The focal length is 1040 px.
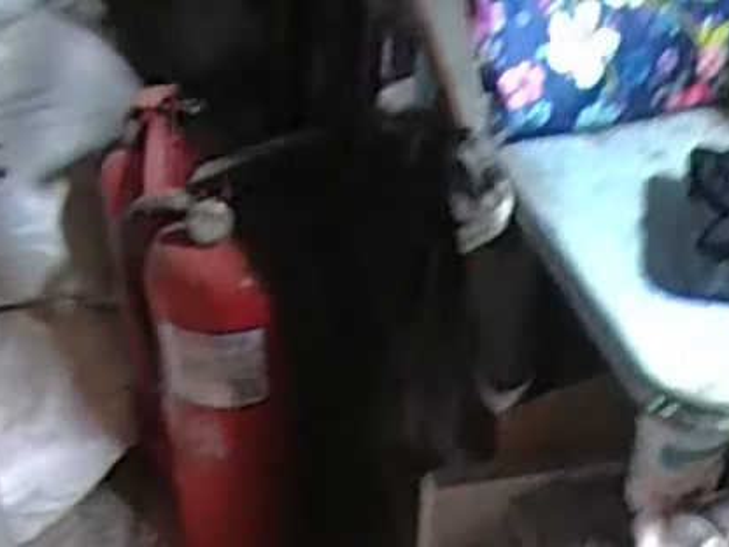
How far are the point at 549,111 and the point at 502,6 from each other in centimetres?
6.2

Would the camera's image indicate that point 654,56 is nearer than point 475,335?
Yes

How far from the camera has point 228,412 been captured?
896mm

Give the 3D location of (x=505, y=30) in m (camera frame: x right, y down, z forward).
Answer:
(0.076, -0.131, 0.559)

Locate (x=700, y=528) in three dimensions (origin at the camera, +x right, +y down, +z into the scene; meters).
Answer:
(0.181, 0.138, 0.559)

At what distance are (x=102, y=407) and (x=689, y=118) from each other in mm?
759

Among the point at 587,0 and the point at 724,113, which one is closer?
the point at 587,0

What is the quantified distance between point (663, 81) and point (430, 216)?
6.60 inches

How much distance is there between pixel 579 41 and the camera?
553 mm

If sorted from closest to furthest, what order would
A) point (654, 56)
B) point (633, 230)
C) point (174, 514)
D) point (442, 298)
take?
point (633, 230), point (654, 56), point (442, 298), point (174, 514)

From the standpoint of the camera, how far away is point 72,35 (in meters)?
0.976

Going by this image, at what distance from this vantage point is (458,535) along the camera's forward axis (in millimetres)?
635

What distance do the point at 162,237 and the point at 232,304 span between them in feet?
0.249

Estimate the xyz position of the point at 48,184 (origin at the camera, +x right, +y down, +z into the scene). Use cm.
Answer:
(-31.3, -8.8, 102.4)

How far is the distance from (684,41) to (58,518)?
745 millimetres

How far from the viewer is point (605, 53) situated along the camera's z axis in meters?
0.562

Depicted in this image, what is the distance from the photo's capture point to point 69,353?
1097 mm

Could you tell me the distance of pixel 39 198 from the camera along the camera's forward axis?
101.2 centimetres

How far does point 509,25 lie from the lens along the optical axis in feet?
1.841

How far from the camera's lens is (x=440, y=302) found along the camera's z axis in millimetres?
767

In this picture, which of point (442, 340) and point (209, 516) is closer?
point (442, 340)

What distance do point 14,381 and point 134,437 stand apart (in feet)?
0.634

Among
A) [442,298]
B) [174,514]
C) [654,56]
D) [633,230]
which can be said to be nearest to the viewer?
[633,230]
